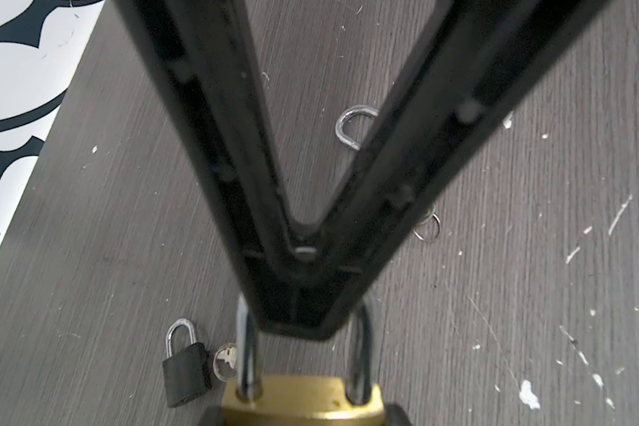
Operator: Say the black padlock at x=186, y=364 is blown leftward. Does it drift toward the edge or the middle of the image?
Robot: the edge
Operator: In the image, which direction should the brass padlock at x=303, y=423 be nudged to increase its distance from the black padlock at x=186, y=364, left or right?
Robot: right
